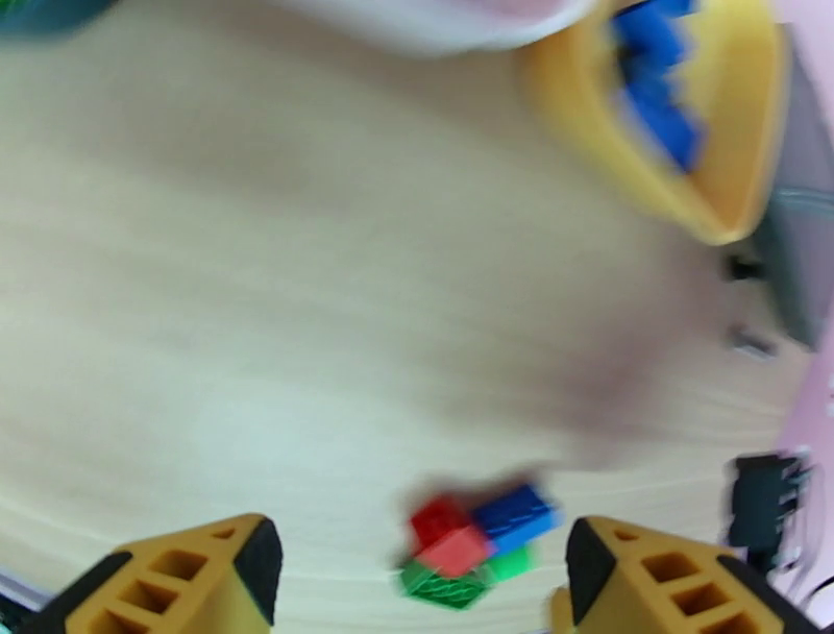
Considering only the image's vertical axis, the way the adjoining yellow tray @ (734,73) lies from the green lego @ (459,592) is up.
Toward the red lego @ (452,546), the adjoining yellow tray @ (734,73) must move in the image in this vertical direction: down.
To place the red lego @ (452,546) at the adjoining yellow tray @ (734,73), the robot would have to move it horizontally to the right in the image.
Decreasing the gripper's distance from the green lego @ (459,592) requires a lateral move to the right.
